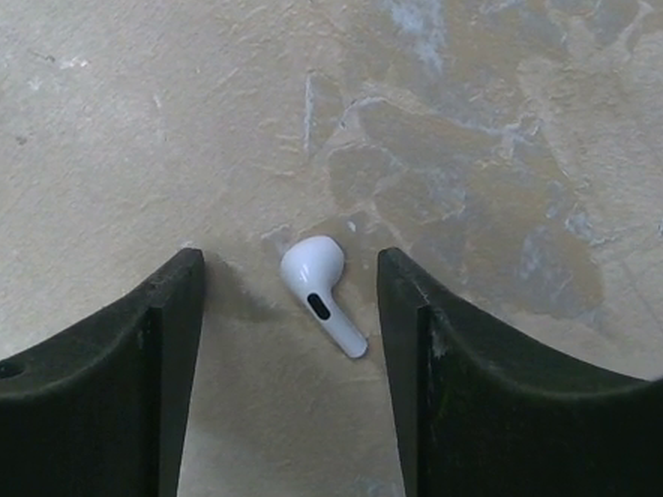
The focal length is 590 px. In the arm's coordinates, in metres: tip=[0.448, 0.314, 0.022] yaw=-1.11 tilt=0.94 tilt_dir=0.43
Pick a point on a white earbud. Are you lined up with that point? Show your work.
White earbud: pixel (312, 265)
Spot straight below the gripper: (290, 259)
Gap right in the picture ≈ 0.005 m
Gap up in the picture ≈ -0.001 m
Picture right, in the arm's axes = (cos(yaw), sin(yaw)) = (cos(-1.11), sin(-1.11)) = (0.445, -0.896)
Picture up, in the arm's axes = (-sin(yaw), cos(yaw)) = (0.896, 0.445)
Move = gap right * picture right + gap up * picture up = 0.005 * (0.445, -0.896) + (-0.001) * (0.896, 0.445) = (0.001, -0.005) m
New position = tip + move = (0.448, 0.314) + (0.001, -0.005) = (0.449, 0.309) m
Distance to move = sqrt(0.001^2 + (-0.005)^2) = 0.005 m
Lined up (within 0.02 m)? 0.005 < 0.02, so yes
